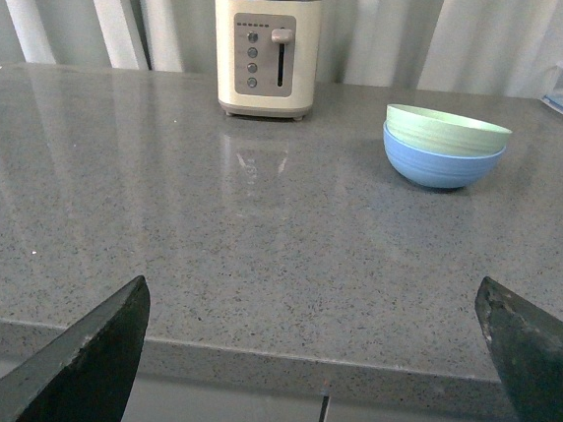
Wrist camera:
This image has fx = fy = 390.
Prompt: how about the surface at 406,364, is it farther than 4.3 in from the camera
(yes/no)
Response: Yes

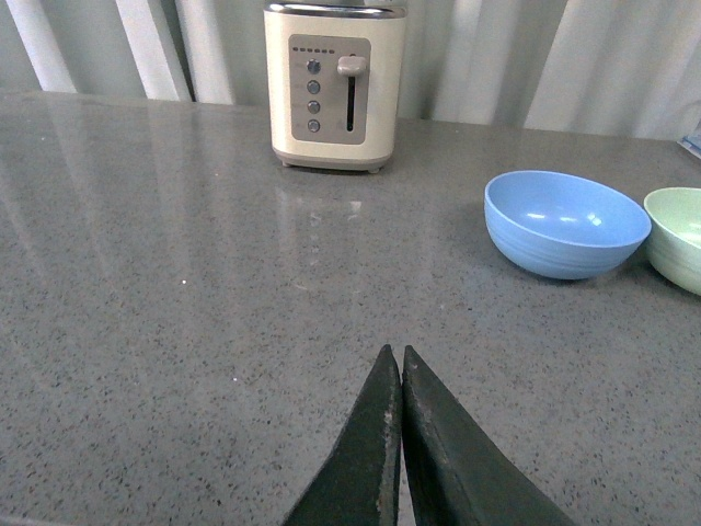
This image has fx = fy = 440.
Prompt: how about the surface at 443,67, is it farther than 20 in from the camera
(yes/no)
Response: Yes

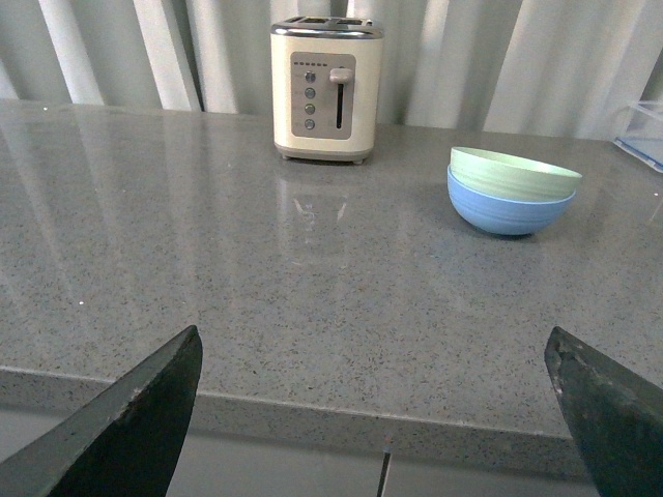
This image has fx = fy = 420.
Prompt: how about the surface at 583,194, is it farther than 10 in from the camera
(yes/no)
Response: Yes

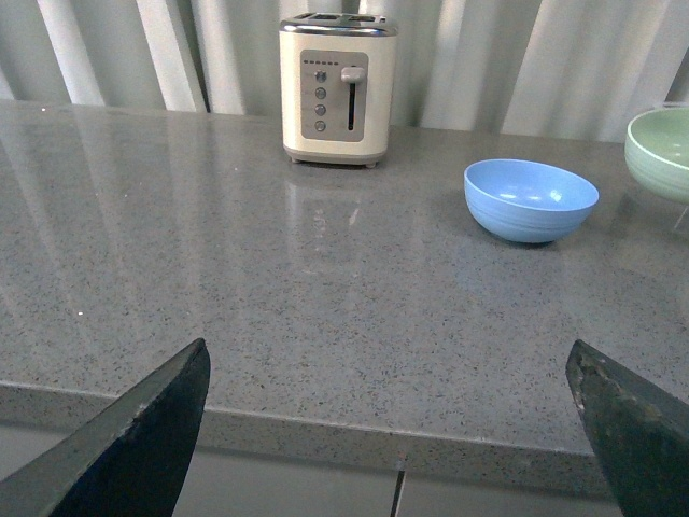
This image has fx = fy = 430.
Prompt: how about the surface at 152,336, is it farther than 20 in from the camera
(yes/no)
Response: No

